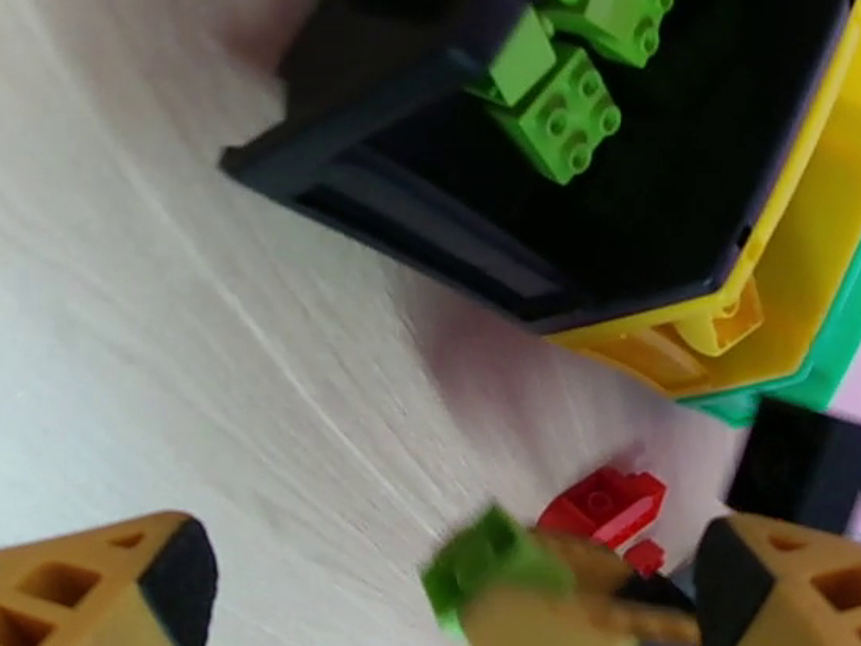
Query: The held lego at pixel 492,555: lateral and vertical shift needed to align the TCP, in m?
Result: 0.008 metres right / 0.054 metres down
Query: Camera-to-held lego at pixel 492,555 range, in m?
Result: 0.148 metres
